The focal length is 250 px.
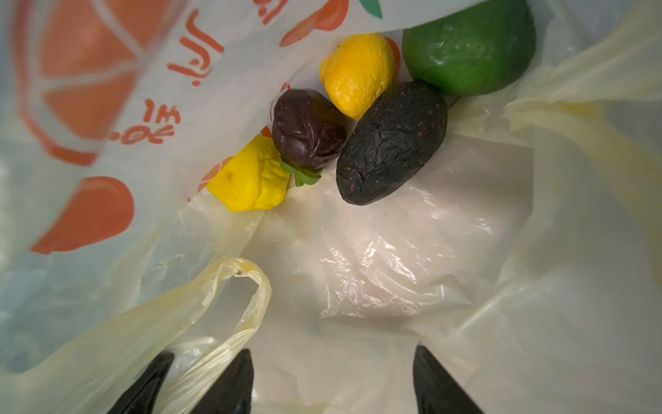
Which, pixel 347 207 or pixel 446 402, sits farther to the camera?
pixel 347 207

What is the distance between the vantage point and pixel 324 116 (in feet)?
0.617

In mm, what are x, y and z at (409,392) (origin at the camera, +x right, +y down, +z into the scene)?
(66, 146, 208)

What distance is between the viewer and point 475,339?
191 millimetres

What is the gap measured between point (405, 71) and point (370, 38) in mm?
34

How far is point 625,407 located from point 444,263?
0.438ft

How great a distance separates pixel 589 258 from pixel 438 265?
3.59 inches

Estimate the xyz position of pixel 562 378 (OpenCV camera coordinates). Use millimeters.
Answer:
(160, 111, 172)

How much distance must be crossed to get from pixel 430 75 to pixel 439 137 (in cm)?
3.5

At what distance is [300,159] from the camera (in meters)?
0.195

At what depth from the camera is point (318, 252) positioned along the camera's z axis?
0.789ft

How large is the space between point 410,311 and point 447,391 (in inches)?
5.77

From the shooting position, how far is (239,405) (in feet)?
0.254

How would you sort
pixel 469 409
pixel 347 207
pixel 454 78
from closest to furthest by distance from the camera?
pixel 469 409 < pixel 454 78 < pixel 347 207

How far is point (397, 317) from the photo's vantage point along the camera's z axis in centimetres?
21.3

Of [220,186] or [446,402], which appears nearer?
[446,402]

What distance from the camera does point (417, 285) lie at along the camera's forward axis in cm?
20.6

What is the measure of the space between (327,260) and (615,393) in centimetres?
21.3

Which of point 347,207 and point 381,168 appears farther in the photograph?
point 347,207

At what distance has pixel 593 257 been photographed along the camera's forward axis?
164mm

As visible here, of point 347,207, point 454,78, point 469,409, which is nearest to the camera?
point 469,409

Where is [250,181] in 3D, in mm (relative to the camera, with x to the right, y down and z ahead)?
(-65, -19, 205)

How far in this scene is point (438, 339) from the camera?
0.657ft
